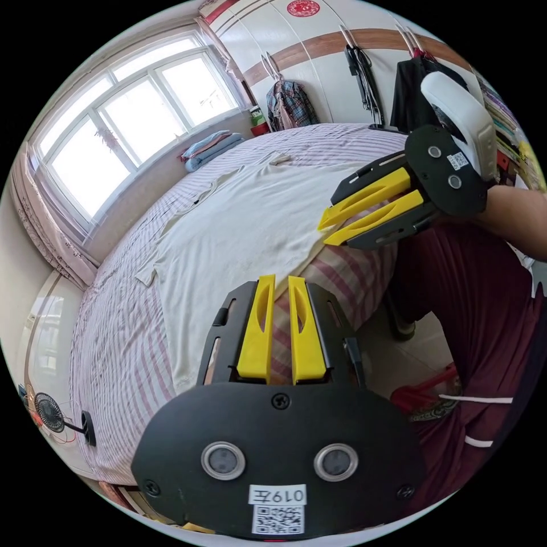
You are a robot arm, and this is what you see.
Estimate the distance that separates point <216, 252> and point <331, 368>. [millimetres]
348
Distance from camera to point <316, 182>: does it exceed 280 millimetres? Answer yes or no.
yes
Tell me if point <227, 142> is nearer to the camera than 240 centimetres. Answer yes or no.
yes
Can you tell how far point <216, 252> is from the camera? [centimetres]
35.4
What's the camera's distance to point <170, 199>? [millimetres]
1051
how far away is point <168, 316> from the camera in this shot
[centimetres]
30.2
